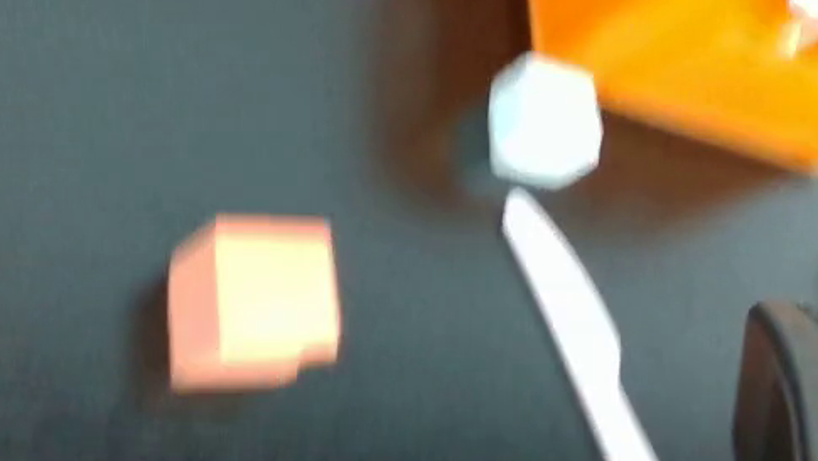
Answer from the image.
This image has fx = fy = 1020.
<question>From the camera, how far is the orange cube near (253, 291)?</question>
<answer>30.4 centimeters</answer>
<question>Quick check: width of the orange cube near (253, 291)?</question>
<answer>5.3 centimeters</answer>
